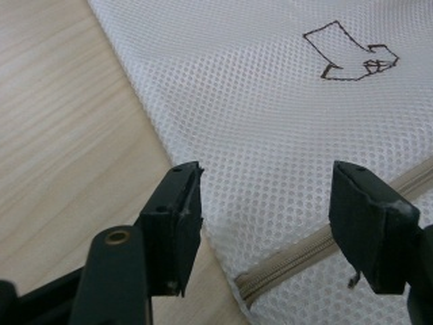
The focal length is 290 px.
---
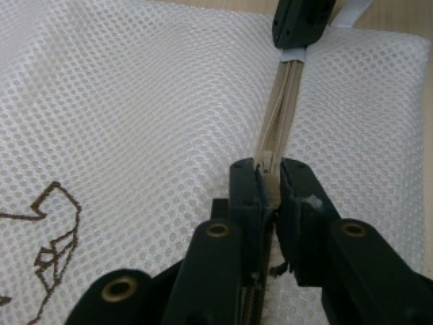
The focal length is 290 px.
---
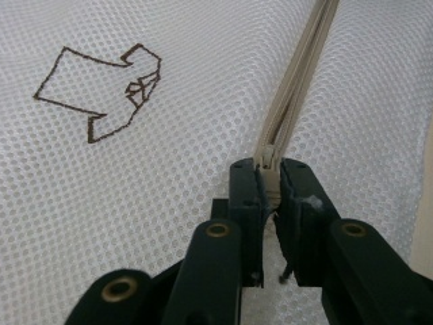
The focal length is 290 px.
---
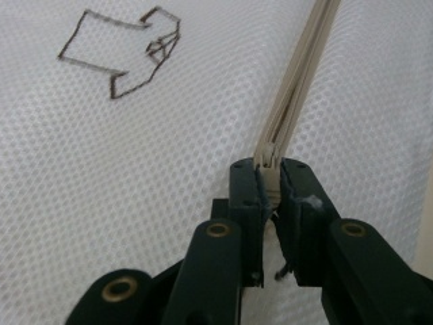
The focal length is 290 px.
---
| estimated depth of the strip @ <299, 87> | 137 mm. |
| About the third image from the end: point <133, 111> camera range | 154 mm. |
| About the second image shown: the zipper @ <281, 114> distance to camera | 145 mm. |
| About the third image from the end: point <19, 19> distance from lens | 182 mm. |
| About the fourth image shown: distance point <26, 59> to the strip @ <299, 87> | 150 mm. |
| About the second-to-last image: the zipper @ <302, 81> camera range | 145 mm. |
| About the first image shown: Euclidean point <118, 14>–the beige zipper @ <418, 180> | 231 mm. |
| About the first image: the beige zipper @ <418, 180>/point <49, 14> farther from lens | Point <49, 14>. |
